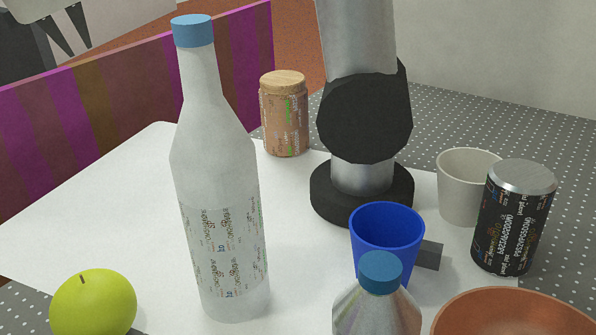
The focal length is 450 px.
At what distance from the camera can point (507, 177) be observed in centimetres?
46.2

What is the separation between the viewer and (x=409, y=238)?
48.4 cm

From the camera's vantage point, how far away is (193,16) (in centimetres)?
34.5

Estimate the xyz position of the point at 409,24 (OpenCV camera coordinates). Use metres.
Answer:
(0.228, -0.294, 0.931)

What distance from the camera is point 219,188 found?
0.38 metres

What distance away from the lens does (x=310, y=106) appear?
2.965 ft

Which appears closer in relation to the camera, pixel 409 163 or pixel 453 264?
pixel 453 264

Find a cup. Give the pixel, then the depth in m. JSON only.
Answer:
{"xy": [461, 193], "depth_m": 0.547}

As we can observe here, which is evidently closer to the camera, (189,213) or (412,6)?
(189,213)

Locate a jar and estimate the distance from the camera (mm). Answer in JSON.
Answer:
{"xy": [284, 113], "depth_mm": 694}

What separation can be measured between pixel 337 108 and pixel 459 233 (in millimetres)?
229

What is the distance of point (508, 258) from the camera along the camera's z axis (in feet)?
1.60

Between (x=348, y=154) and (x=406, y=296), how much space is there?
0.24 metres

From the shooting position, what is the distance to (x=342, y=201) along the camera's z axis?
58.1 centimetres

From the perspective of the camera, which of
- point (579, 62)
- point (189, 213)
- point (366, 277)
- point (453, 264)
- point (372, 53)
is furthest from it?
point (579, 62)

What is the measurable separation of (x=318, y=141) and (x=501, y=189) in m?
0.38

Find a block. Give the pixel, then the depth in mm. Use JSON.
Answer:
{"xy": [429, 255], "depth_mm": 514}

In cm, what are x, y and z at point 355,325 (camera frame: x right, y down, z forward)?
(4.0, 11.0, 31.6)

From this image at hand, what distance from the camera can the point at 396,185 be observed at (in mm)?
606

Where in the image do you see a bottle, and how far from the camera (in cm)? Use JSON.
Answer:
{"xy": [217, 184], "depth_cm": 37.7}

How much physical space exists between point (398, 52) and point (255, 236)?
0.68m
